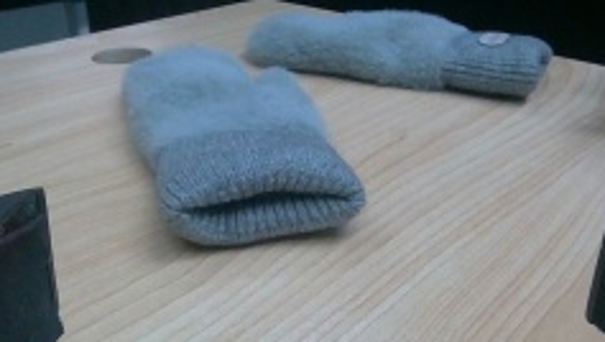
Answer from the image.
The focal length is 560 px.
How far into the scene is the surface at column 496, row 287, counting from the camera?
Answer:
about 20.8 centimeters
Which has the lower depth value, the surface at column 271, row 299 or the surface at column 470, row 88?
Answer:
the surface at column 271, row 299
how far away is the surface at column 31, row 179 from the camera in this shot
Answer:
about 27.2 centimeters
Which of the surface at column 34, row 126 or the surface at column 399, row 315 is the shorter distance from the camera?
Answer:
the surface at column 399, row 315
